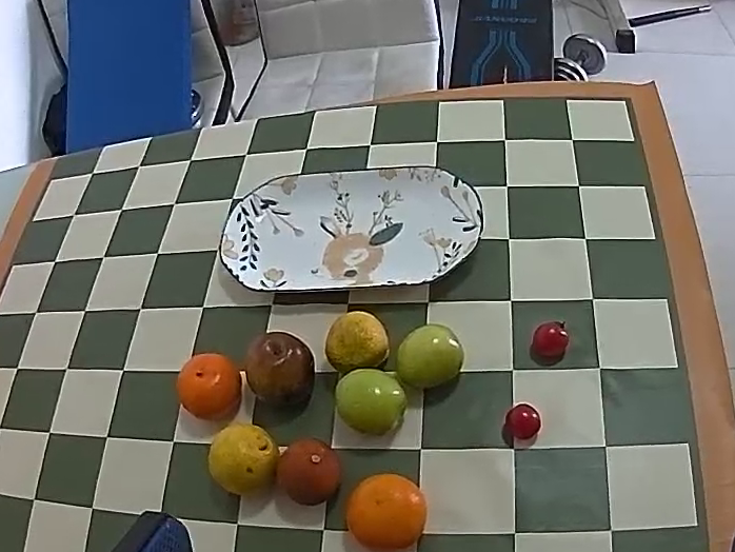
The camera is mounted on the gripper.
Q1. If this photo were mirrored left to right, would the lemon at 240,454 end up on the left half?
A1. No.

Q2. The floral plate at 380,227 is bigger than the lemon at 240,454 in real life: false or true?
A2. True.

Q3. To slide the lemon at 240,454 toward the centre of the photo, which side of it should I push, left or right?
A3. Left.

